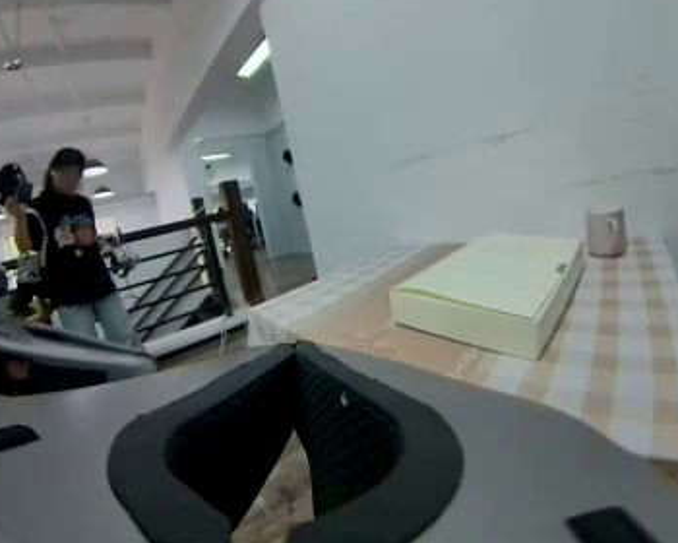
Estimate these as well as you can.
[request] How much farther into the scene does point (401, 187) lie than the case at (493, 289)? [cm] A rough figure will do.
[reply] 57 cm
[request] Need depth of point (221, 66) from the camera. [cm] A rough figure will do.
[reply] 179 cm
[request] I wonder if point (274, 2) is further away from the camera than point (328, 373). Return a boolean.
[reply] true
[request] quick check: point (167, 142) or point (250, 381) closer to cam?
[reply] point (250, 381)
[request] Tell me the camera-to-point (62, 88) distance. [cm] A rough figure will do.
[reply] 273 cm
